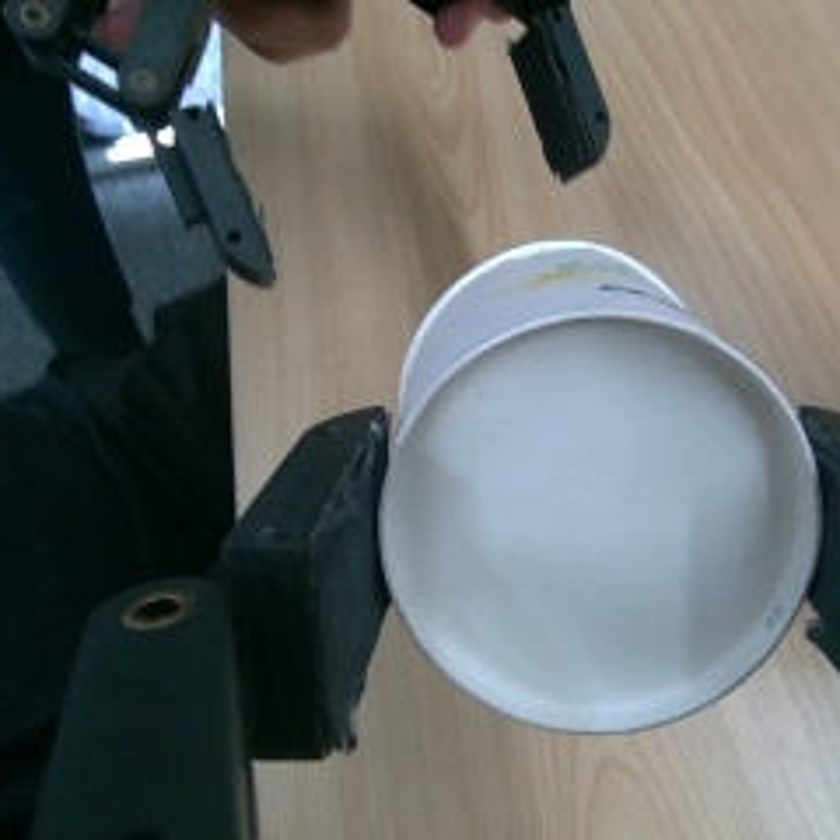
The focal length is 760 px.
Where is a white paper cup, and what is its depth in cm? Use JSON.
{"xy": [600, 502], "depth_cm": 8.8}
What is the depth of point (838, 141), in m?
0.32
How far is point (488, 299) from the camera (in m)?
0.10
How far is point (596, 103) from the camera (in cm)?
19.9
